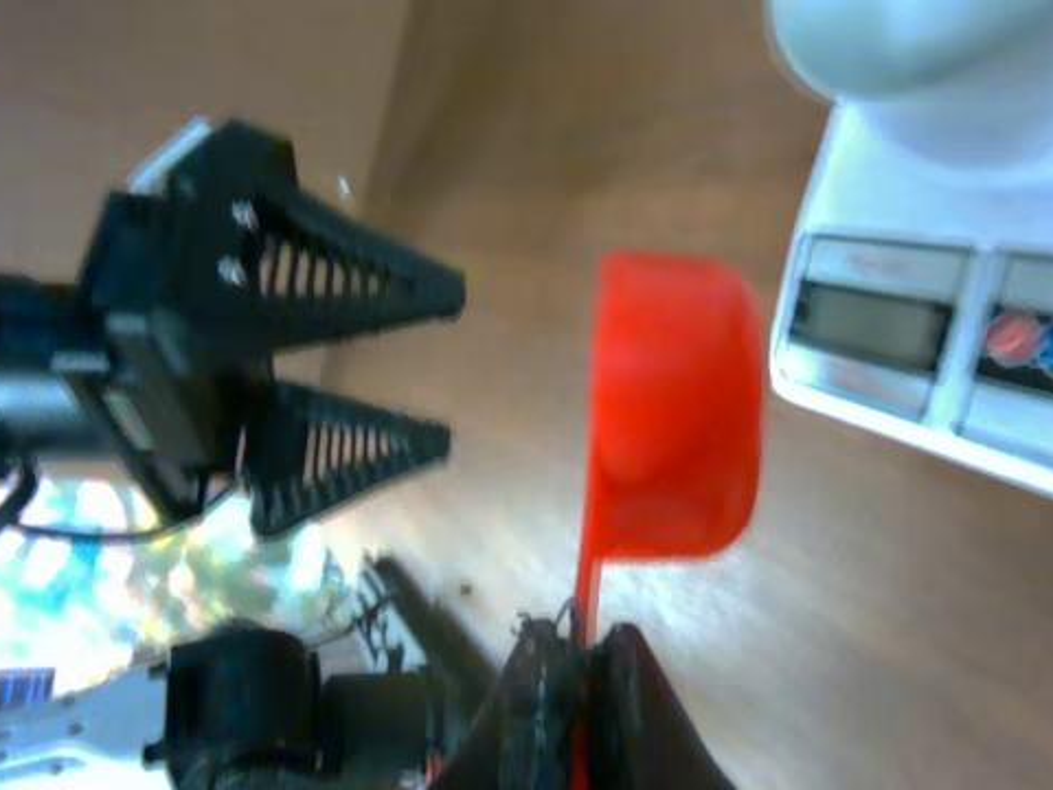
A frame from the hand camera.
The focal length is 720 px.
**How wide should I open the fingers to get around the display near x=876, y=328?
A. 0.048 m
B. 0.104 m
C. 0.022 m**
C

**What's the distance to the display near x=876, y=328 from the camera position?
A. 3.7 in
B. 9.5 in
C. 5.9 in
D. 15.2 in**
B

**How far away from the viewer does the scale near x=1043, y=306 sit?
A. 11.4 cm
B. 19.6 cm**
B

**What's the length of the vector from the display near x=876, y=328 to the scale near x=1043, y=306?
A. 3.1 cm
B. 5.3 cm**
B

